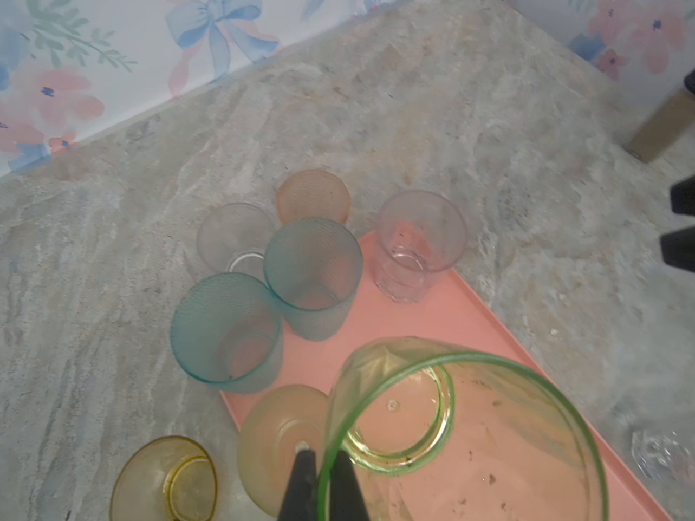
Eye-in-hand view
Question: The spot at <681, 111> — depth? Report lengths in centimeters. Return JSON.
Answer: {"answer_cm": 45.1}

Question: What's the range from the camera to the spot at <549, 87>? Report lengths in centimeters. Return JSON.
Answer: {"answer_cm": 56.9}

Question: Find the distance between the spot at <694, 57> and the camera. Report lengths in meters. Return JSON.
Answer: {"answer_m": 0.545}

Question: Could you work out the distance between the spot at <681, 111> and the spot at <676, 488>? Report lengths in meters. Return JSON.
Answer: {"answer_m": 0.384}

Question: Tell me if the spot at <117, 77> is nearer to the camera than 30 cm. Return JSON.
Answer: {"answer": false}

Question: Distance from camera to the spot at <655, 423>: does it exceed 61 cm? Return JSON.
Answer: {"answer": false}

